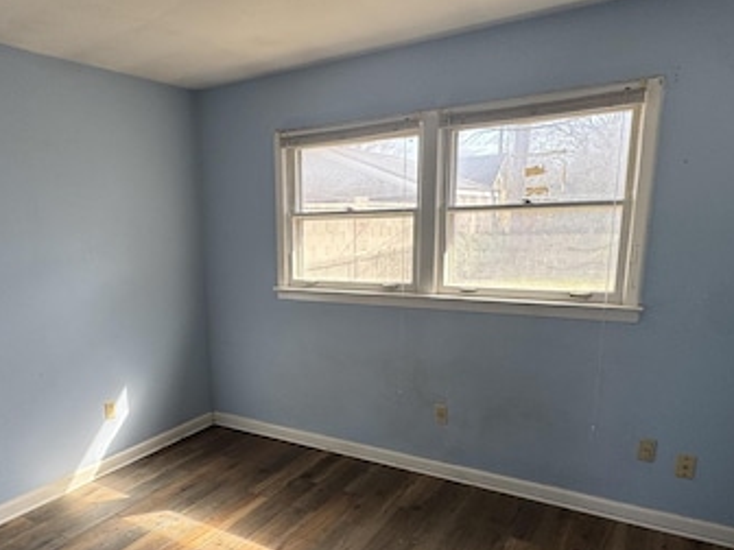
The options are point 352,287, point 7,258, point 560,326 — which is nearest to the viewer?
point 7,258

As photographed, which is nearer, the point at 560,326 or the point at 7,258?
the point at 7,258

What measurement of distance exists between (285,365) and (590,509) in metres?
1.89

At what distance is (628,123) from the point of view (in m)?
2.79

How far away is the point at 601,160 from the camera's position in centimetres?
284

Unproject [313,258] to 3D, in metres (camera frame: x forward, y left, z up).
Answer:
(3.54, 0.39, 0.09)

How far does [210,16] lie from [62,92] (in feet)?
3.19

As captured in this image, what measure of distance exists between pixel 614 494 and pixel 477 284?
1211 mm

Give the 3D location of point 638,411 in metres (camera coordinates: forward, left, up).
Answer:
(2.79, -1.20, -0.66)

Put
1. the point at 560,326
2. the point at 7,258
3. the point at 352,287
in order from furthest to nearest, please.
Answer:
the point at 352,287
the point at 560,326
the point at 7,258

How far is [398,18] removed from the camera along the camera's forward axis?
8.92 ft

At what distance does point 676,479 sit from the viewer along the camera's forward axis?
2.74 m

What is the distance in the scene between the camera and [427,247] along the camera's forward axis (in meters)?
3.18

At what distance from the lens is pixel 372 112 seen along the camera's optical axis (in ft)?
10.6

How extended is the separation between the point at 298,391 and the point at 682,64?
252cm

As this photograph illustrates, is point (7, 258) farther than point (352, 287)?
No

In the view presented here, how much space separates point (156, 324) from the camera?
337cm

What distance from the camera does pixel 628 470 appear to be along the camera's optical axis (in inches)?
111

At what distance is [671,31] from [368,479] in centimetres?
251

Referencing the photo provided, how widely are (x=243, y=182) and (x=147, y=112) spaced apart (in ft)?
2.40

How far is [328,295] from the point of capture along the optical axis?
3.42 m

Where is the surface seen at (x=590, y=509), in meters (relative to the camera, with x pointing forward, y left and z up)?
(2.89, -1.06, -1.19)

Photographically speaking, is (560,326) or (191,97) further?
(191,97)
